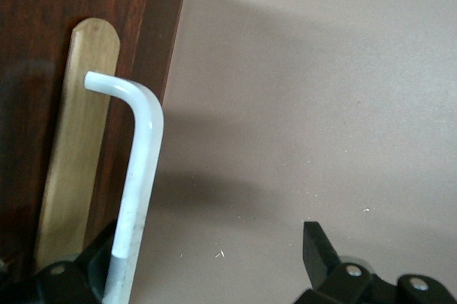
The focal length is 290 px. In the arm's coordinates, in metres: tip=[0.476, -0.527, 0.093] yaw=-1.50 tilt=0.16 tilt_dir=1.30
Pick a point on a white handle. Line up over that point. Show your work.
White handle: pixel (135, 176)
Where the gripper would land: (241, 189)
Offset right in the image ~ -0.021 m
Offset up in the image ~ 0.045 m
Image right, in the arm's axes = (cos(yaw), sin(yaw)) = (cos(-1.50), sin(-1.50)) = (0.071, -0.997)
Image up, in the arm's axes = (-sin(yaw), cos(yaw)) = (0.997, 0.071)
Move = offset right * image right + offset up * image up = -0.021 * (0.071, -0.997) + 0.045 * (0.997, 0.071) = (0.043, 0.024) m
New position = tip + move = (0.476, -0.527) + (0.043, 0.024) = (0.519, -0.503) m
Length of the move = sqrt(0.043**2 + 0.024**2) = 0.049 m
Lined up before the move (within 0.02 m)? 0.049 >= 0.02, so no
